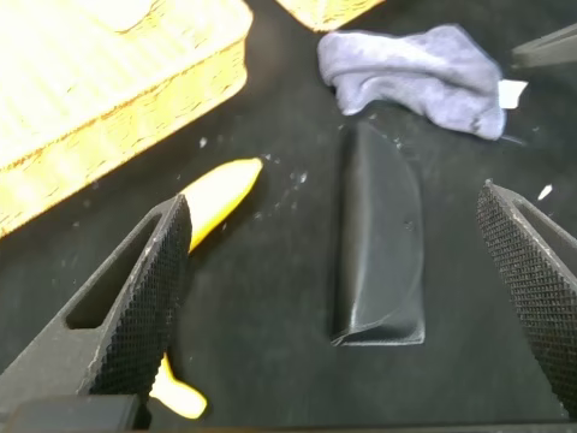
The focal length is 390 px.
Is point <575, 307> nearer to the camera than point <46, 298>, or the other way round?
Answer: It's point <575, 307>.
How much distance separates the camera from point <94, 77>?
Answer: 344 millimeters from the camera.
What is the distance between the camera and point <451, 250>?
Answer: Approximately 322 millimeters.
